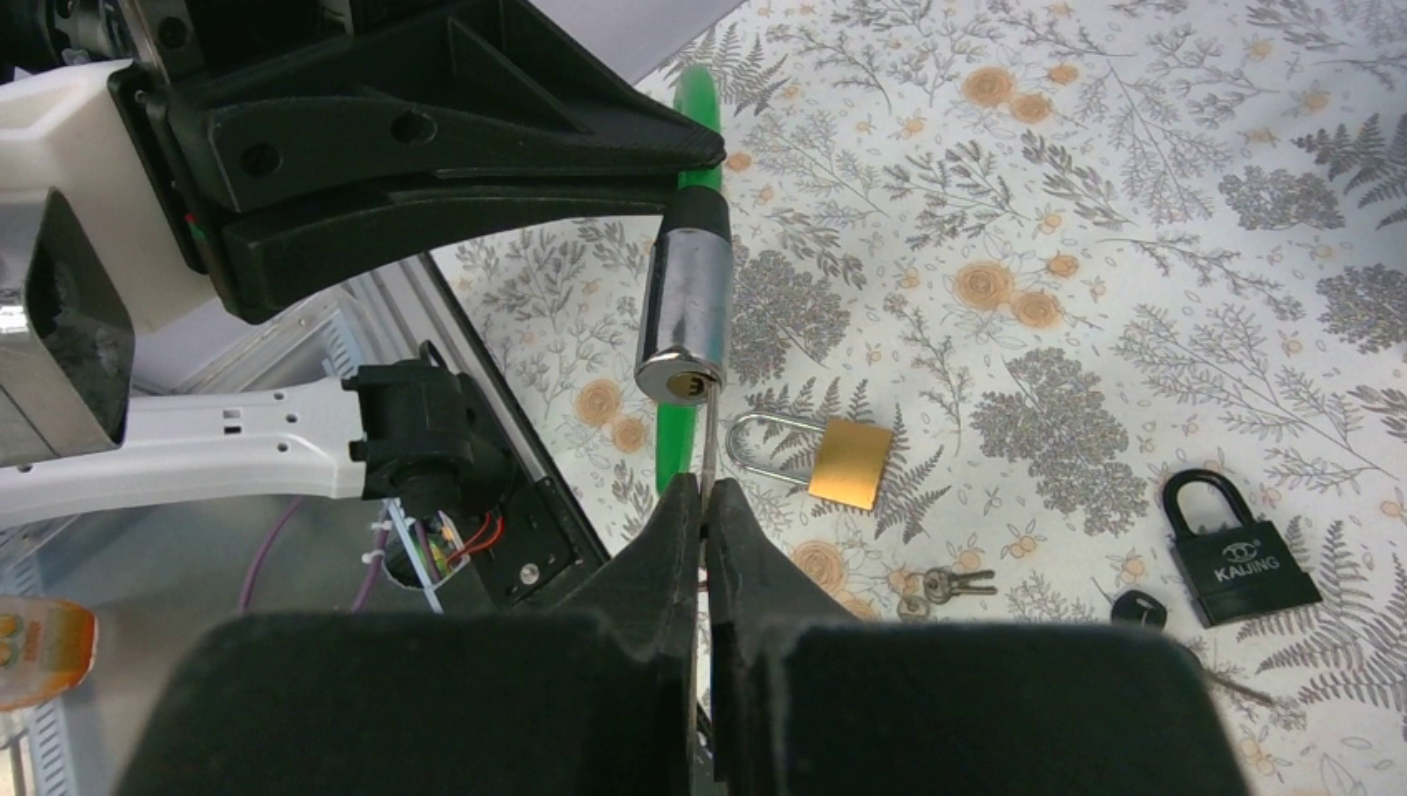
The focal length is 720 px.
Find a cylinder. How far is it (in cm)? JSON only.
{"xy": [686, 324], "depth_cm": 16.2}
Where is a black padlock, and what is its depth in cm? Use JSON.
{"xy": [1248, 581], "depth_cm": 39.0}
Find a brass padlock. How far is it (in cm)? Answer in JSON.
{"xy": [851, 456], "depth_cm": 48.5}
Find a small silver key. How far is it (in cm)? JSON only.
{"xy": [944, 584], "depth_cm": 45.6}
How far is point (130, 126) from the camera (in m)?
0.149
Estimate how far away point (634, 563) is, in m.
0.097
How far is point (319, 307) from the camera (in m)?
0.695
